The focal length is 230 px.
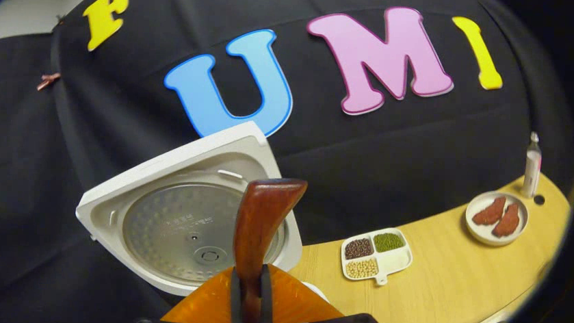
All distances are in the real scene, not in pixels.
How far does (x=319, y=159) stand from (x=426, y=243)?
1.228ft

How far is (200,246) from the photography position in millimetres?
231

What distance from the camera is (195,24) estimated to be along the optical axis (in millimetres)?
456

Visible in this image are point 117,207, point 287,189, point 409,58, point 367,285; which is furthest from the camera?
point 409,58

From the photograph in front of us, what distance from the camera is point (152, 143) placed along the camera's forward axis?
1.810 ft

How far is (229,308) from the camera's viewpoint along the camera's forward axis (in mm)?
77

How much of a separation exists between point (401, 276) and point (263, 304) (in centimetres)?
42.3

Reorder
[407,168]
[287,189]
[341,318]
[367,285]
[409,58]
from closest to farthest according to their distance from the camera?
[341,318] → [287,189] → [367,285] → [409,58] → [407,168]

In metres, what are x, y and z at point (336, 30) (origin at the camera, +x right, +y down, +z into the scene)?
(0.144, -0.374, 0.457)

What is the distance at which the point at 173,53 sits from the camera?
1.572 feet

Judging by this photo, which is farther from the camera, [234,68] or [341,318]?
[234,68]

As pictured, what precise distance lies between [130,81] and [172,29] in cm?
22.1

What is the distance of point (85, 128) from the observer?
49.1 cm

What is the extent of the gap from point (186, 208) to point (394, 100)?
0.55 meters

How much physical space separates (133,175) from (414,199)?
0.69 meters

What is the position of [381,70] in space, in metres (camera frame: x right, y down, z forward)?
(0.252, -0.260, 0.484)

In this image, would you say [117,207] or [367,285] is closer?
[117,207]

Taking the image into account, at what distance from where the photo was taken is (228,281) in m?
0.11

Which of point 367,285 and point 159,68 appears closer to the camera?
point 367,285

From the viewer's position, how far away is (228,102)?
534 mm

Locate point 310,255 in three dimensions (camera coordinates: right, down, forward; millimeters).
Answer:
(71, 276, 528)

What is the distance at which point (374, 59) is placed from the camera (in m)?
0.47

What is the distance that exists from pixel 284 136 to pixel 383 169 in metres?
0.29
